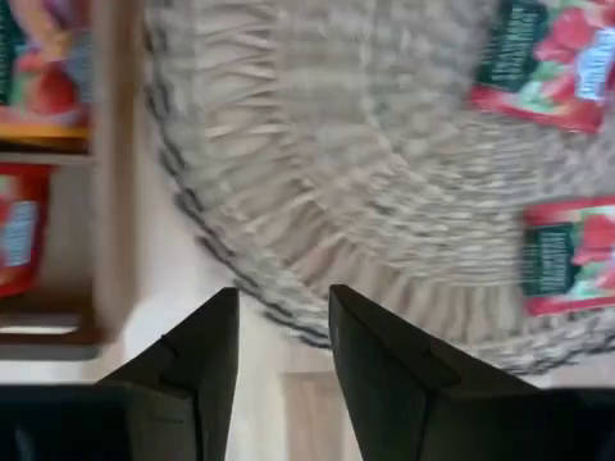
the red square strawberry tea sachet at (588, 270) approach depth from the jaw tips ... 127 millimetres
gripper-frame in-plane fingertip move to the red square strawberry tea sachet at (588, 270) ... Right: 192 millimetres, then down: 48 millimetres
